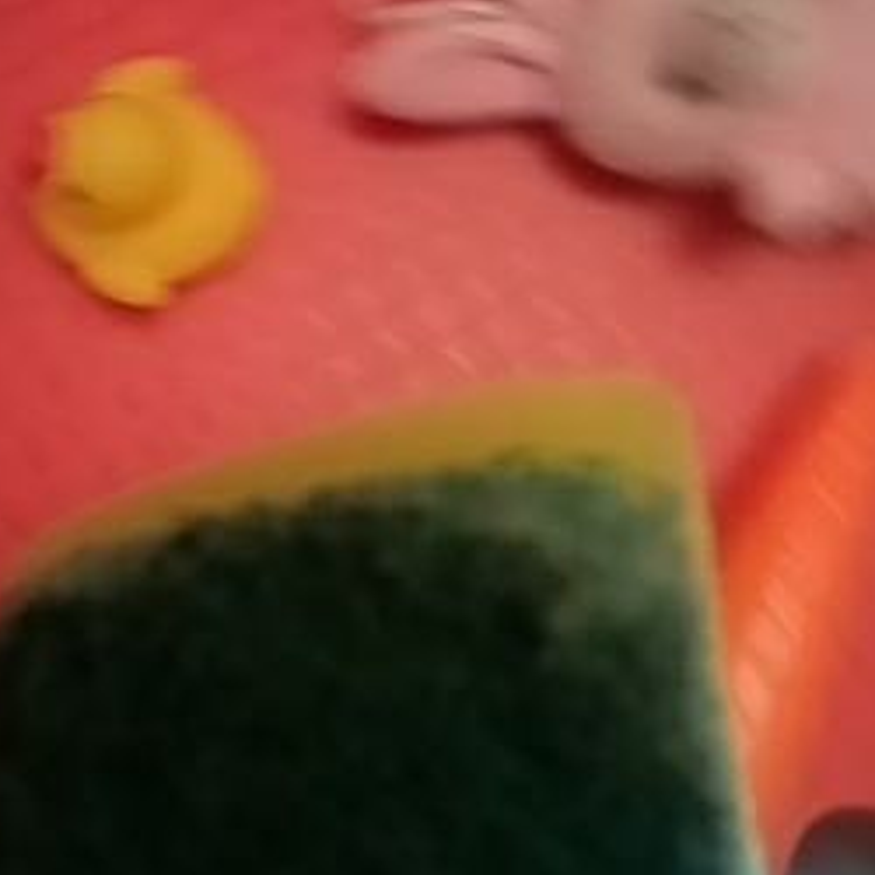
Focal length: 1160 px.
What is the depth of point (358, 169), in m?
0.193
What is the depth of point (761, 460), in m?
0.199
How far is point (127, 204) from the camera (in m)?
0.171
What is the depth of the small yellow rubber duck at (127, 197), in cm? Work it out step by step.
Actual size: about 3.3 cm
Edges: (60, 253), (225, 118)
Size in pixels = sqrt((225 - 60)^2 + (253 - 118)^2) = 213 px
Distance from the camera = focal length * actual size / size in pixels = 1160 * 3.3 / 213 = 18.0 cm
